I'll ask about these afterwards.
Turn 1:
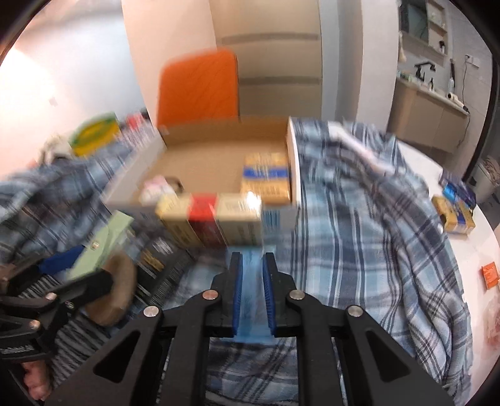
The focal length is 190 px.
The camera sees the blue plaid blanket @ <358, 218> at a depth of eighteen centimetres.
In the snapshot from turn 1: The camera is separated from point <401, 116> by eighty-five centimetres.
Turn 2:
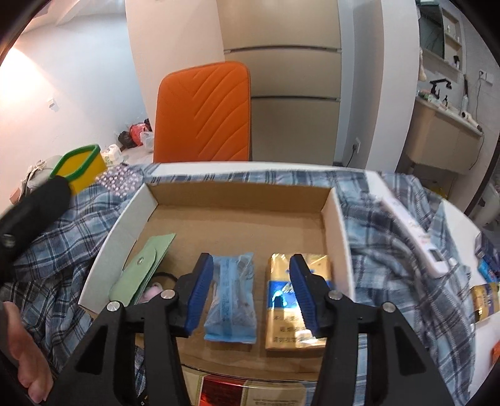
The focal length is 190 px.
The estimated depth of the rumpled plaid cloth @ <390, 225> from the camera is eighteen centimetres.
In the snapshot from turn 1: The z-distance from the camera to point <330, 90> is one hundred twenty-three centimetres.
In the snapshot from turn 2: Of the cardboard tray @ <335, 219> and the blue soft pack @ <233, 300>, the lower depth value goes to the blue soft pack.
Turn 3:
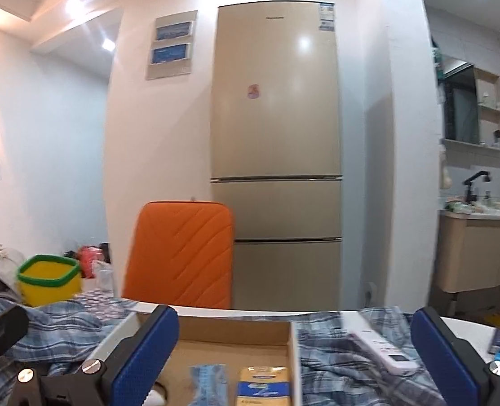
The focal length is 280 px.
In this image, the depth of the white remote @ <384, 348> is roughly twenty-seven centimetres.
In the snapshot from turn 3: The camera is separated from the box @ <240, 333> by thirty-five centimetres.
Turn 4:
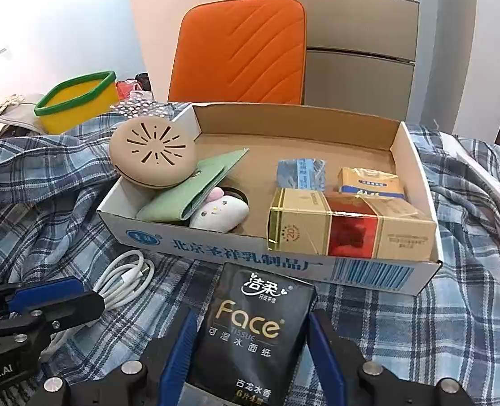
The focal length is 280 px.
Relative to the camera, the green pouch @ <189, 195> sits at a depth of twenty centimetres.
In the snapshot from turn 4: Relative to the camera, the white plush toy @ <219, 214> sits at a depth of twenty centimetres.
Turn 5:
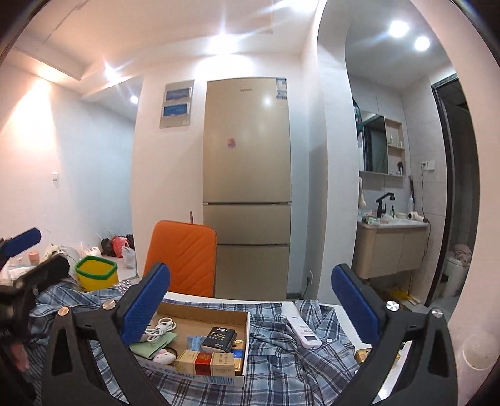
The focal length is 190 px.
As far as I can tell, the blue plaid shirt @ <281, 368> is twenty-five centimetres from the camera.
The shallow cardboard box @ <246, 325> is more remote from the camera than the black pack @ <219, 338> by six centimetres.
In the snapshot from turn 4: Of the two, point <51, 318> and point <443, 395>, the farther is point <51, 318>.
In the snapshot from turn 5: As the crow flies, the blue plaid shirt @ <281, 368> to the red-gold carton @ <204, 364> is fifteen centimetres.
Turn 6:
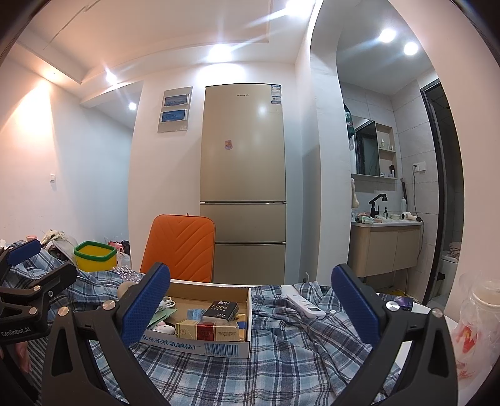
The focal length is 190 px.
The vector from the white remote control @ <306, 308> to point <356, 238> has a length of one hundred sixteen centimetres.
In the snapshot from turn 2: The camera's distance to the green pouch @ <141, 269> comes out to sixteen centimetres.
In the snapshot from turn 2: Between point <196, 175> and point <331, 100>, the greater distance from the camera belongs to point <331, 100>.
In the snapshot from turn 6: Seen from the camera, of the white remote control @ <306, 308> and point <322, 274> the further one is point <322, 274>.
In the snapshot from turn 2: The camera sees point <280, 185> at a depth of twenty-one centimetres.
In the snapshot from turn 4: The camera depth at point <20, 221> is twenty-two centimetres.
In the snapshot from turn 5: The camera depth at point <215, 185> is one hundred ten centimetres.
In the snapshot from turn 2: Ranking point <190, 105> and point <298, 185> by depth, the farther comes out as point <190, 105>.
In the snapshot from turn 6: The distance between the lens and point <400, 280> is one hundred fifty-two centimetres.
